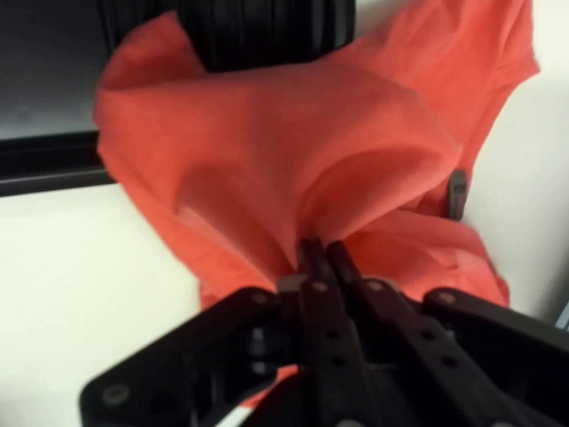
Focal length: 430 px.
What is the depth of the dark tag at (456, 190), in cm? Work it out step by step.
Real size ~ 4.1 cm
Endpoints: (454, 220), (459, 169)
Size in pixels = sqrt((459 - 454)**2 + (220 - 169)**2) = 51 px
Distance from the camera = focal length * real size / size in pixels = 430 * 4.1 / 51 = 34.6 cm
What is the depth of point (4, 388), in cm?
36.3
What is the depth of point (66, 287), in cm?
32.2
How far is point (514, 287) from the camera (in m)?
0.41
